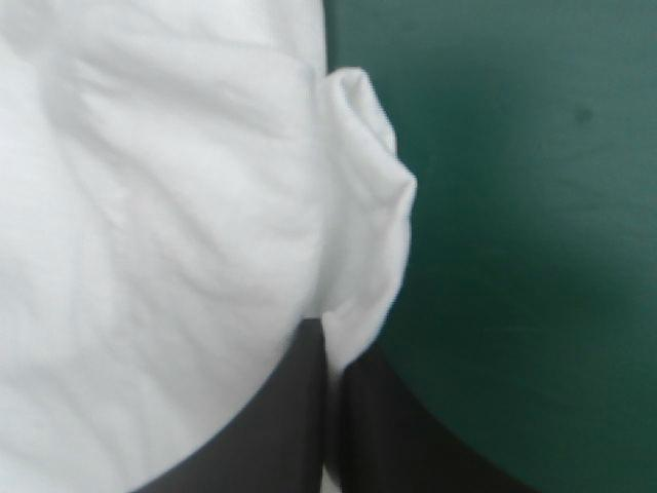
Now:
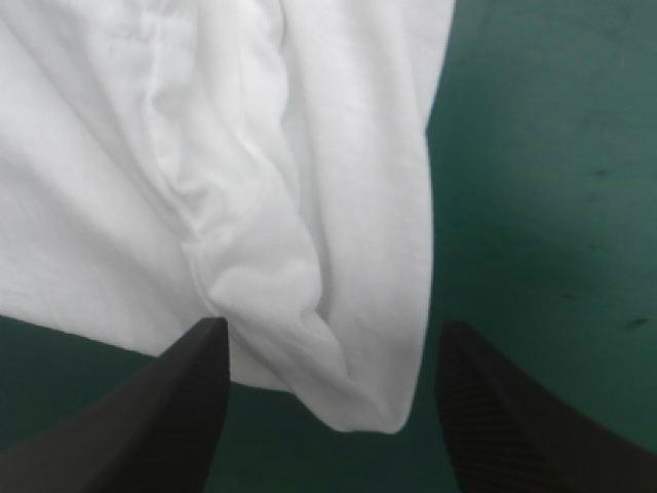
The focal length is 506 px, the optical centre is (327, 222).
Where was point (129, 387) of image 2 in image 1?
on the gripper
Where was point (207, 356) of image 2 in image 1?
on the gripper
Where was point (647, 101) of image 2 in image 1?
out of view
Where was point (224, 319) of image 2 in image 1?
on the gripper
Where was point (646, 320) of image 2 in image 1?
out of view
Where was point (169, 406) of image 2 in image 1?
on the gripper
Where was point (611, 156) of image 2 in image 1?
out of view
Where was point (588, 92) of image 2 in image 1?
out of view
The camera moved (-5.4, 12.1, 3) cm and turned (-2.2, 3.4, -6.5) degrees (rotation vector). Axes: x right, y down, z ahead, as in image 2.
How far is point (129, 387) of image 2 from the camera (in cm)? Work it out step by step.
Match in image 1: it moves with the camera, so can't triangulate
Depth by eye ≈ 8.7 cm
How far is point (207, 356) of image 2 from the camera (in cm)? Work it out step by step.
Match in image 1: it moves with the camera, so can't triangulate
Depth by eye ≈ 10.2 cm
